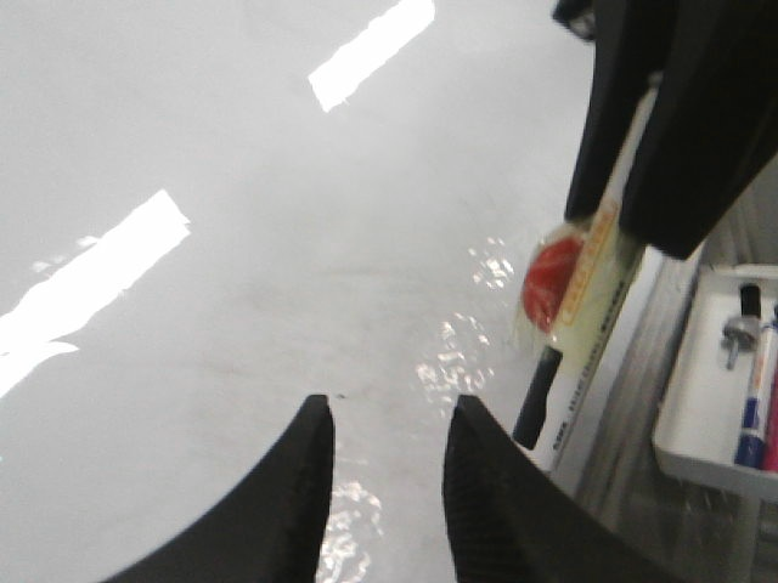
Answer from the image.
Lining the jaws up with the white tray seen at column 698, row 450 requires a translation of twenty-two centimetres to the right and nineteen centimetres down.
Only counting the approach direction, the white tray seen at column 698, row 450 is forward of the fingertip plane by twenty-five centimetres.
